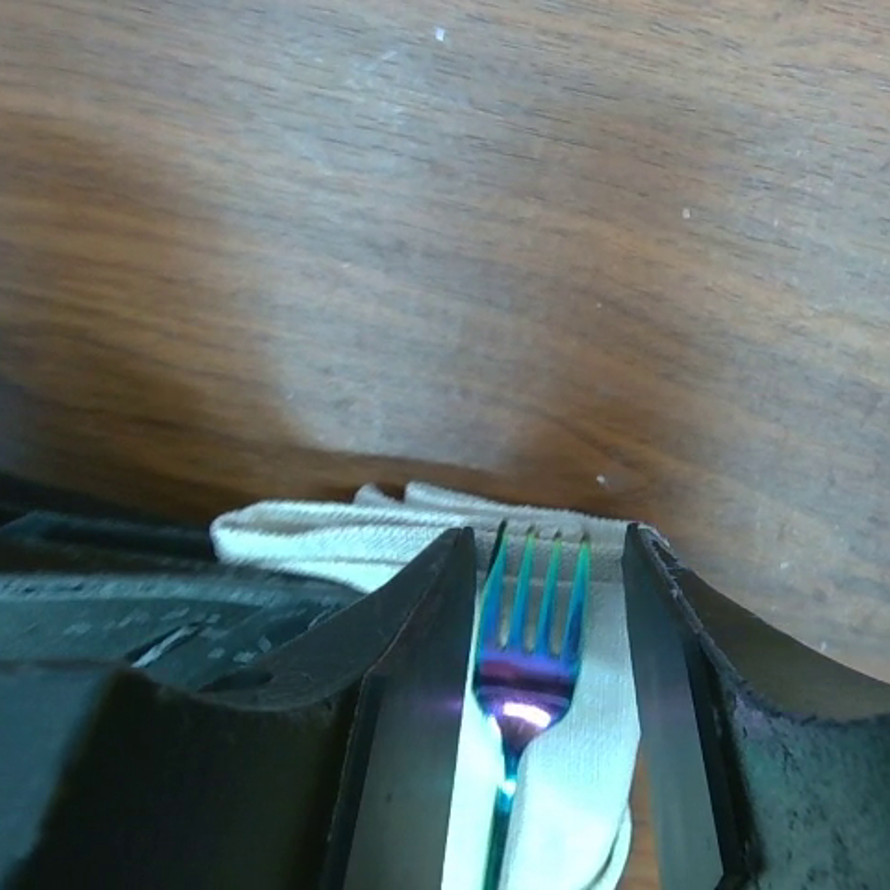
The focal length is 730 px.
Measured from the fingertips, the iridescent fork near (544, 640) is 2.4 centimeters away.
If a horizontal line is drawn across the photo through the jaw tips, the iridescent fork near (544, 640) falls below it.
